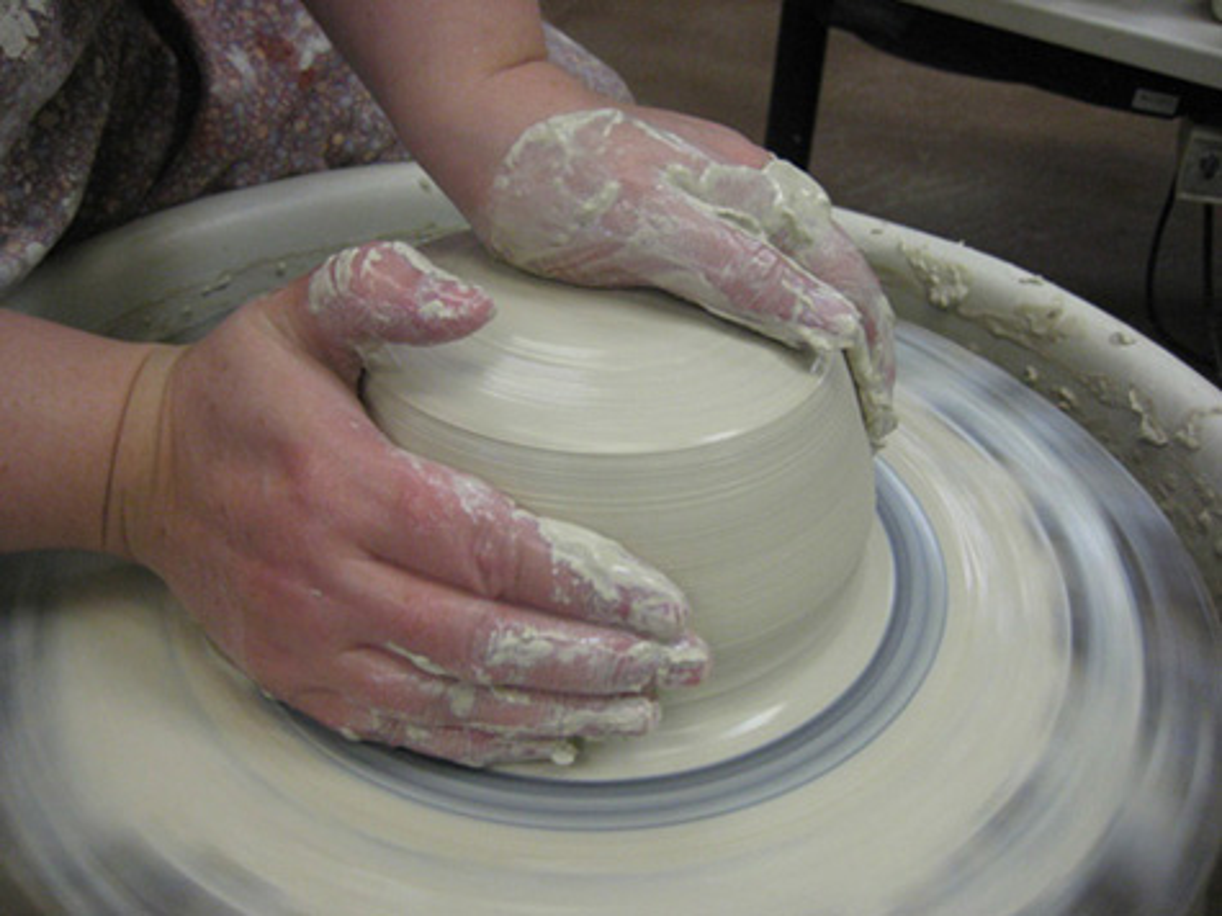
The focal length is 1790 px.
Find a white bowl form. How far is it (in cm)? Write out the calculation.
Location: (654, 446)
Opposite edges: (392, 348), (860, 559)
Apparent span = sqrt((860 - 392)^2 + (559 - 348)^2) = 513 px
Actual span: about 16.5 cm
Depth = focal length * actual span / apparent span = 1790 * 16.5 / 513 = 57.6 cm
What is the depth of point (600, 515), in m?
0.558
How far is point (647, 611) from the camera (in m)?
0.546
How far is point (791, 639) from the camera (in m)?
0.599
